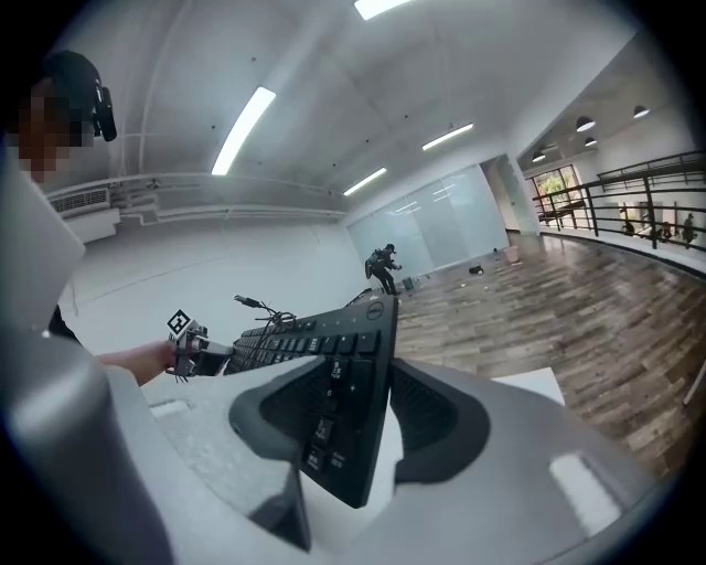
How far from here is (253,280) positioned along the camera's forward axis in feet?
8.816

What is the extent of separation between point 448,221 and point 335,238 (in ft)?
10.836

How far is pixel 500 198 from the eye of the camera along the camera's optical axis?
151.89 inches

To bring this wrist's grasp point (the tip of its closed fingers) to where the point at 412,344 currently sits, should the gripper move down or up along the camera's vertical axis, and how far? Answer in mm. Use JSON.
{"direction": "down", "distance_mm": 713}

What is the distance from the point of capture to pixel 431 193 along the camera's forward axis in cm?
406.9

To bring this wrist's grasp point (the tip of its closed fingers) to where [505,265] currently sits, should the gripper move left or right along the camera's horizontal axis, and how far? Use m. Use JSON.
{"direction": "right", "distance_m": 2.904}

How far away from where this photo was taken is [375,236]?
5.158 meters

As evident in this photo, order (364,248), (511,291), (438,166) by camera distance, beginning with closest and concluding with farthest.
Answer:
(511,291), (438,166), (364,248)

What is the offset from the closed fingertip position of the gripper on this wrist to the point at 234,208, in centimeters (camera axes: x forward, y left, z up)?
(202.2, 189.9, 118.2)

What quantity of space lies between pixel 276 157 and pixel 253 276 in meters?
2.422

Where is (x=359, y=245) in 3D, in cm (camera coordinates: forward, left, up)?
(548.6, -8.2, 116.9)

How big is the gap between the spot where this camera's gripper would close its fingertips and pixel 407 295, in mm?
3705

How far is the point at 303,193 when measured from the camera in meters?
4.006

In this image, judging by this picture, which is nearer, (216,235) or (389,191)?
(216,235)

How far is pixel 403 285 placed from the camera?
14.919 feet

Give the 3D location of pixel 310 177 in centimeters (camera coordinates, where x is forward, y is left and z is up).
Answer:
(382.1, 119.5, 267.9)

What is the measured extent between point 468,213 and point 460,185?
2.546 ft

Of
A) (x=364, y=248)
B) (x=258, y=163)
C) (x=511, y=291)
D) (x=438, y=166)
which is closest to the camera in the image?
(x=511, y=291)

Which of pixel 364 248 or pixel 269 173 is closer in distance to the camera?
pixel 269 173

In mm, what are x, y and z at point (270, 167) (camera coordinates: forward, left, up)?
(2873, 1807, 2386)

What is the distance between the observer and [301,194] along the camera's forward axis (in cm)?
394.0

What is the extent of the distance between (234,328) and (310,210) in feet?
9.680

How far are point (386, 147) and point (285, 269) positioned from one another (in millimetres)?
4009

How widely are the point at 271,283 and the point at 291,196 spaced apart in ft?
7.178

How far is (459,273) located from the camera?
11.388ft

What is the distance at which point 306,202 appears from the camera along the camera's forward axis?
4025mm
